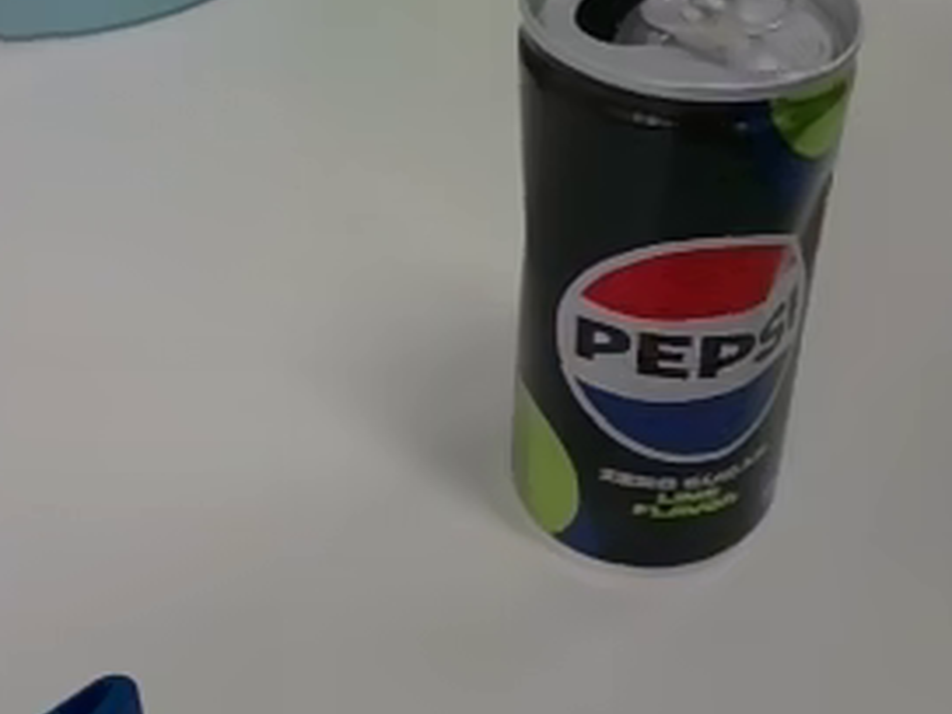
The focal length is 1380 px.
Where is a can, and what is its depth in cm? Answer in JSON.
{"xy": [677, 134], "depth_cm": 19.3}
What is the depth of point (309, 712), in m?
0.224
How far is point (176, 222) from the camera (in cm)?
32.6
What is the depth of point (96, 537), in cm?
25.1
